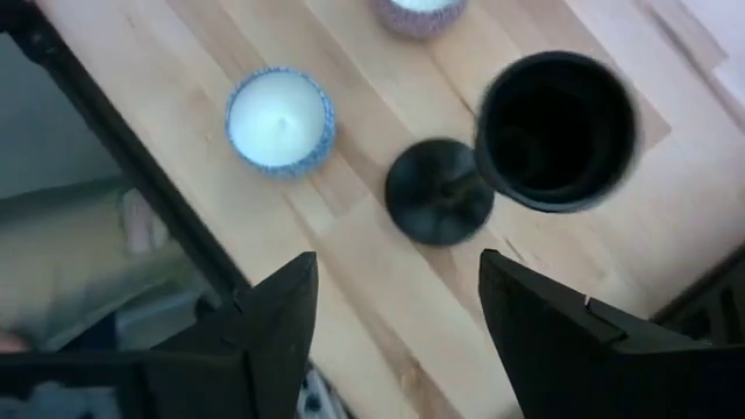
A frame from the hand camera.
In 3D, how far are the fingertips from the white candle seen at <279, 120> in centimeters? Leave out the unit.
14.0

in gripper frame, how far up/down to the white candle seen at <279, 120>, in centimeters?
2.7 up

